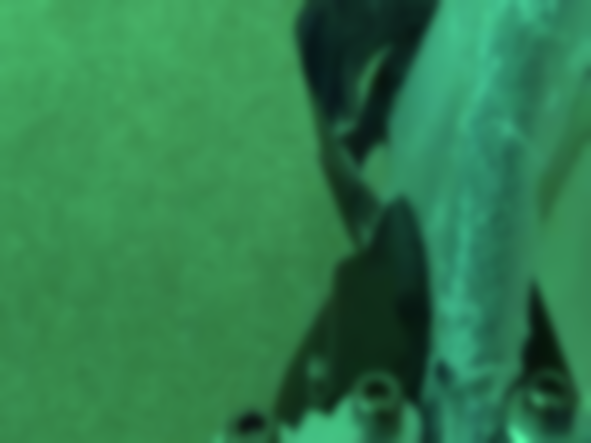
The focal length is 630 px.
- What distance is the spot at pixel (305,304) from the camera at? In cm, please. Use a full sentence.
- The distance between the lens and the spot at pixel (305,304) is 47.1cm.
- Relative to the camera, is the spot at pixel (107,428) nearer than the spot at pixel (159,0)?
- Yes
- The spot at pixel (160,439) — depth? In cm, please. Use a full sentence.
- The spot at pixel (160,439) appears at a camera distance of 42.9cm.
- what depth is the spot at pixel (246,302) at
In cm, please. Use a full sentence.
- From the viewpoint of this photo, the spot at pixel (246,302) is 46.8cm away.
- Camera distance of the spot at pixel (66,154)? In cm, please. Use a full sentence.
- The range from the camera to the spot at pixel (66,154) is 49.0cm.
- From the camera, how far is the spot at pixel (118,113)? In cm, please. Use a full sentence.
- The spot at pixel (118,113) is at a depth of 50.6cm.
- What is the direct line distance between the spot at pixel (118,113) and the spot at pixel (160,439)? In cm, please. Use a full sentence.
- The estimated distance from the spot at pixel (160,439) to the spot at pixel (118,113) is 19.4cm.
